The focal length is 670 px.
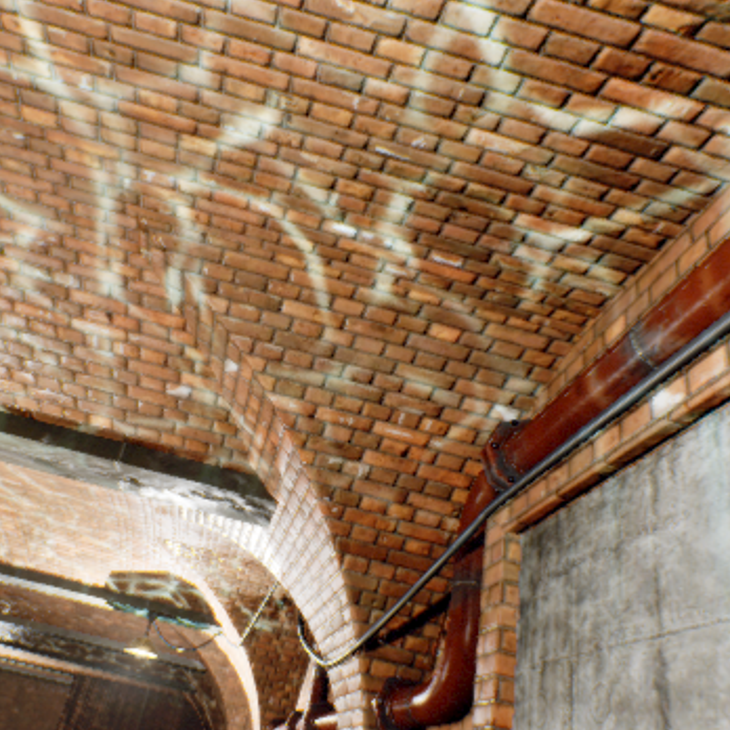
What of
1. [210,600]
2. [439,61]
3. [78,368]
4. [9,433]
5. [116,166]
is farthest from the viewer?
[210,600]

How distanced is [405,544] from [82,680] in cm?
2090

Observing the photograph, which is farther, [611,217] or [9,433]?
[9,433]

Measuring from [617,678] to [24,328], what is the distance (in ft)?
10.8

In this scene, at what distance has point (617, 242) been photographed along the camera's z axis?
2740 mm

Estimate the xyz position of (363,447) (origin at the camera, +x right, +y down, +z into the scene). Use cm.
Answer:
(-2, 46, 363)

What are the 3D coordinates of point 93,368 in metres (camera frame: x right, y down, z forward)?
(-1.59, 0.03, 3.77)

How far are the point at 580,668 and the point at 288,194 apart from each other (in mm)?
2041

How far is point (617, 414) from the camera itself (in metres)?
2.26

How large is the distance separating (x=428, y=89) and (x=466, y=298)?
41.8 inches

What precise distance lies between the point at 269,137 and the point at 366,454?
1.77 metres

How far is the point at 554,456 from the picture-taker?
2566 millimetres

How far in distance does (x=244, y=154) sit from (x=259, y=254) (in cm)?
52

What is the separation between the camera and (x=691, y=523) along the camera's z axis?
1.95 m

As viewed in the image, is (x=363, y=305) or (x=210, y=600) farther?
(x=210, y=600)

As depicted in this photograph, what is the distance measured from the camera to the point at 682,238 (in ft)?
8.59

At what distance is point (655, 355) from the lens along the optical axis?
2265 mm

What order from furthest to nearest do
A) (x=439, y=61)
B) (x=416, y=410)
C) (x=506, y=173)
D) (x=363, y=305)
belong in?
(x=416, y=410) → (x=363, y=305) → (x=506, y=173) → (x=439, y=61)

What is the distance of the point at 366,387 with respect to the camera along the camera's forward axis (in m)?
3.47

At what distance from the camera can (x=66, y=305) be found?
3.44 metres

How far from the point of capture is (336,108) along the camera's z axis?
2.39m

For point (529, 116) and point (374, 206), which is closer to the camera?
point (529, 116)

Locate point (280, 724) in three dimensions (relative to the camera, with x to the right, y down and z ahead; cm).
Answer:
(-106, 442, 784)
